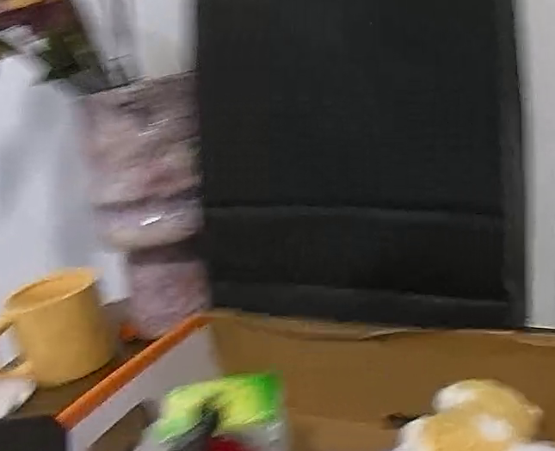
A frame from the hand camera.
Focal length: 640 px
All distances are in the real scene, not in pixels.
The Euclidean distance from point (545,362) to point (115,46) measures 0.421 m.
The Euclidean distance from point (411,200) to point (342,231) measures 0.061 m.
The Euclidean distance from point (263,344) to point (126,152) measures 0.229 m.
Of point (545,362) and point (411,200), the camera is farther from point (411,200).
